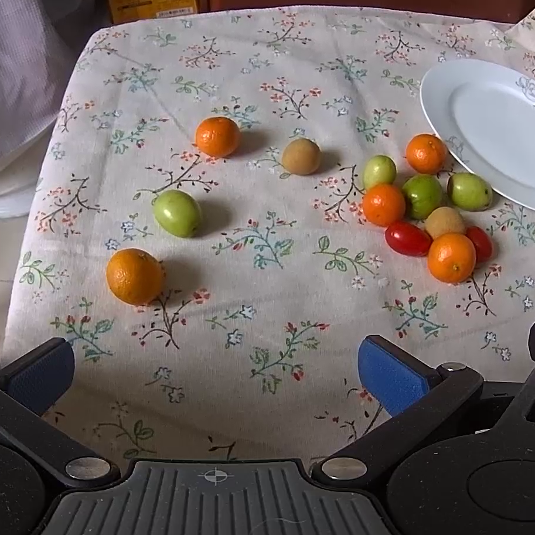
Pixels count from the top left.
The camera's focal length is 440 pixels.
### If we want the brown fruit at (300, 156) and the green fruit at (179, 213) less likely to touch, which way should the green fruit at (179, 213) be nudged sideways in the picture, left or right?
left

### With a horizontal ruler's zero at the left edge of the photo, which has the larger reading, the brown fruit at (300, 156) or the green fruit at (179, 213)?
the brown fruit

